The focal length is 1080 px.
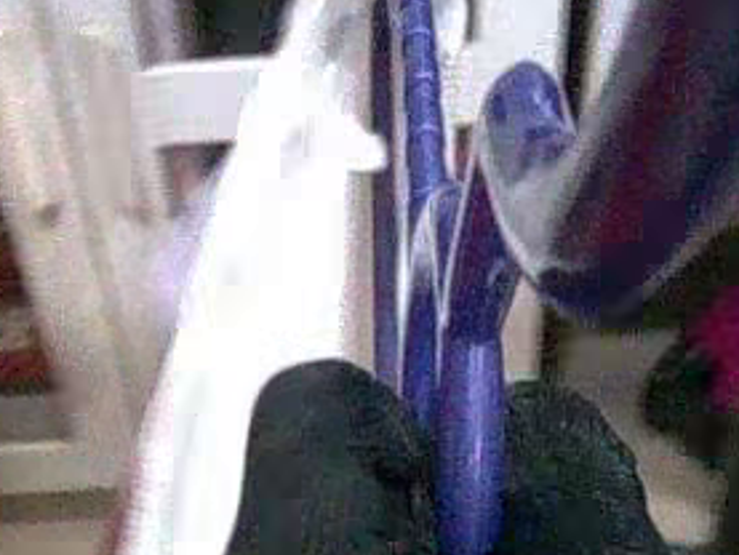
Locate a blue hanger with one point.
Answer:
(422,222)

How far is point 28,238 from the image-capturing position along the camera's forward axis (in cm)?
80.9

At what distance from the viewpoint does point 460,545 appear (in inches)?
2.84

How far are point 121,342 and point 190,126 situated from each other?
21.4 cm

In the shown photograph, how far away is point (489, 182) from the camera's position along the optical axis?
0.220 ft

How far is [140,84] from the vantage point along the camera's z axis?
729mm

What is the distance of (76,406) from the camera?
92.1 cm

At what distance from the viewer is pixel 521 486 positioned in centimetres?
7.4

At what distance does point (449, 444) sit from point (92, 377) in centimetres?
85.5

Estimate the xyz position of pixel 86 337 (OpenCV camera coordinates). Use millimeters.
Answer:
(-230, 50, 867)

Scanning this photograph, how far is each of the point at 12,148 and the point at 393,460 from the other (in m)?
0.729

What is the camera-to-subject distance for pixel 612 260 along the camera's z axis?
2.41 inches

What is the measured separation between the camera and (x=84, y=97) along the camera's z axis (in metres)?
0.736

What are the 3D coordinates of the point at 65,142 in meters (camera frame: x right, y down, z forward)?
(-0.216, -0.095, 0.761)
